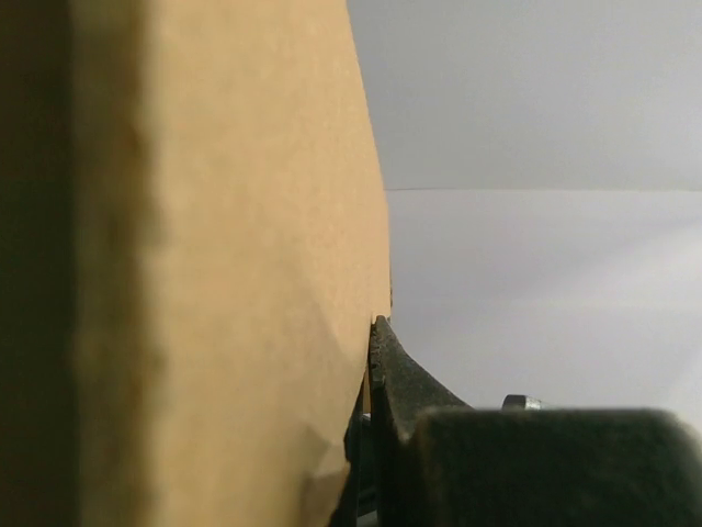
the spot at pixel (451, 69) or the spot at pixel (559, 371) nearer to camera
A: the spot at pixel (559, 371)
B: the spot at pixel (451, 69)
B: the spot at pixel (451, 69)
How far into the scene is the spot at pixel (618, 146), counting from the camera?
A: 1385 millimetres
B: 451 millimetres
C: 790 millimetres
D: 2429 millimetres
C: 790 millimetres
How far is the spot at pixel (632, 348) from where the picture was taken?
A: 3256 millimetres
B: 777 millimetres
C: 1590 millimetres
B: 777 millimetres
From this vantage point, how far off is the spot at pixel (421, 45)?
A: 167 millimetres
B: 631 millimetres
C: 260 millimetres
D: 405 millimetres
B: 631 millimetres
